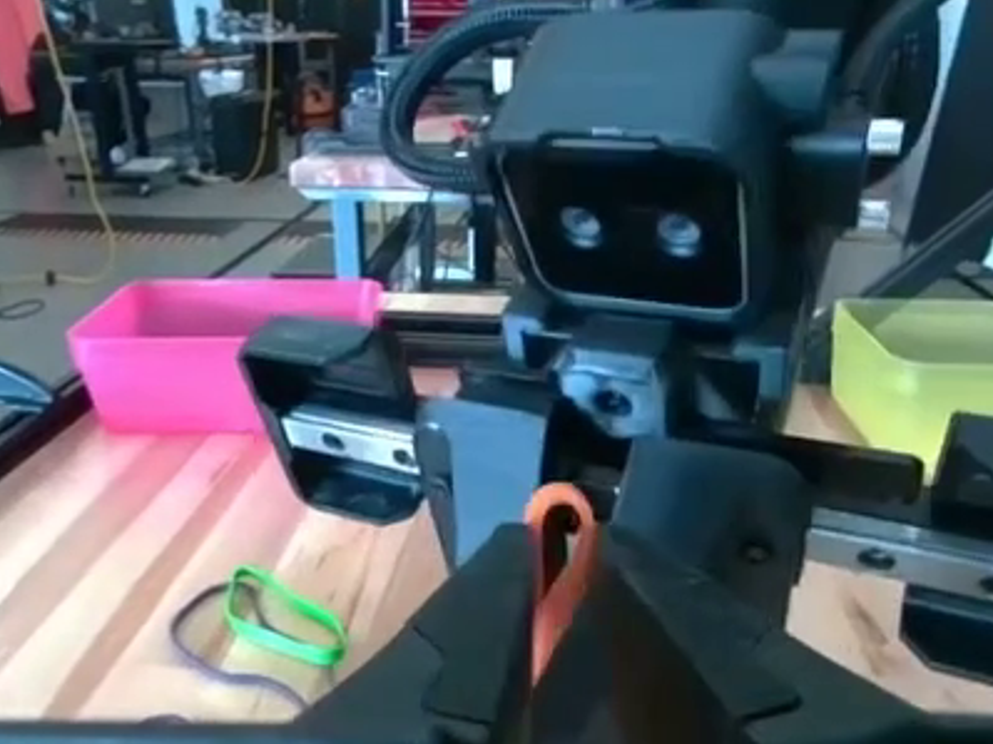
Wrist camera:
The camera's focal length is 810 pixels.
- Which half of the photo could be discarded by mistake without losing the pink basket at 158,342, left or right?
- right
- Suppose the yellow basket at 937,374 moved straight down the image without any sideways drift. Would it end up in the right half of the frame?
- yes
